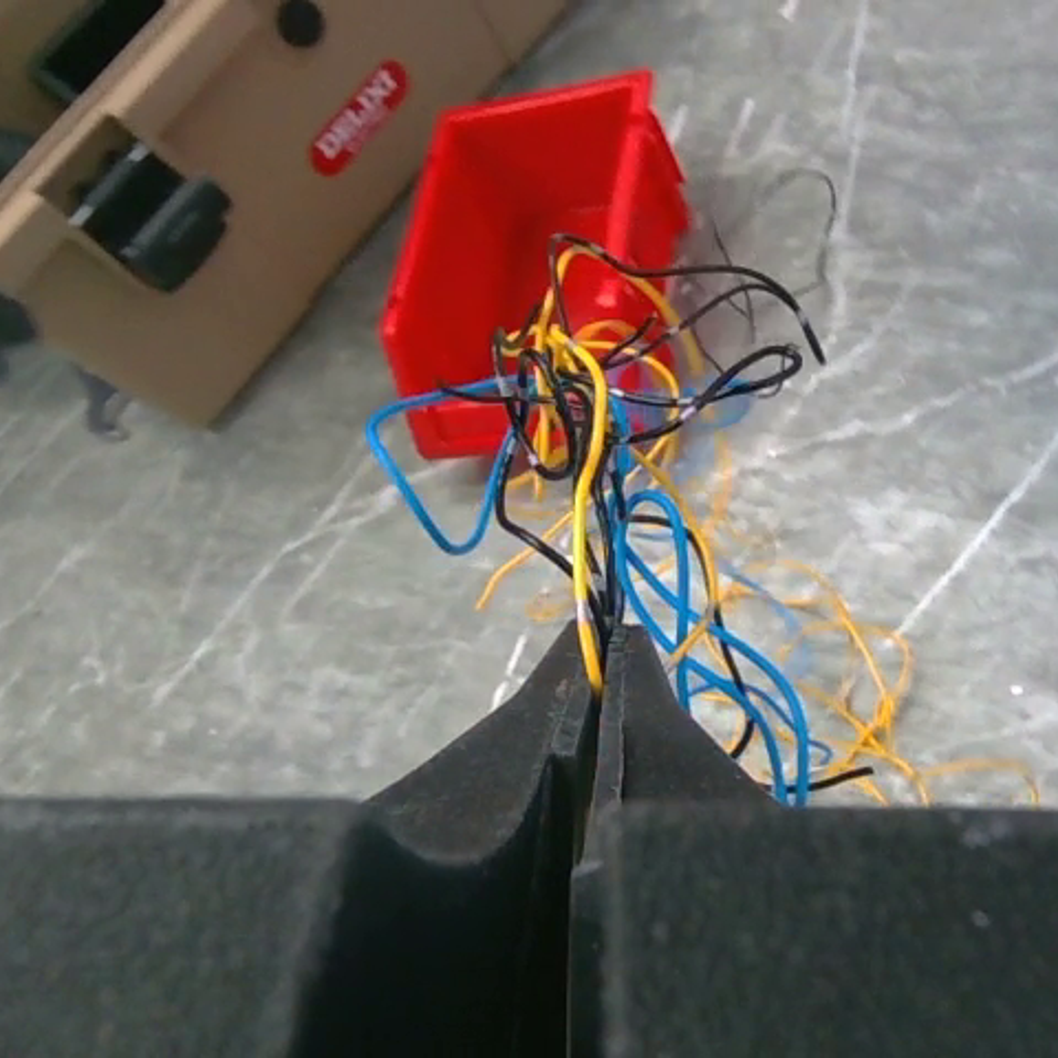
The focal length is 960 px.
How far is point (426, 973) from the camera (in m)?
0.046
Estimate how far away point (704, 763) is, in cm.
8.8
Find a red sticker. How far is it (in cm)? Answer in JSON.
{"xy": [375, 100], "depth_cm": 54.5}
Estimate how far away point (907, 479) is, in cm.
41.4
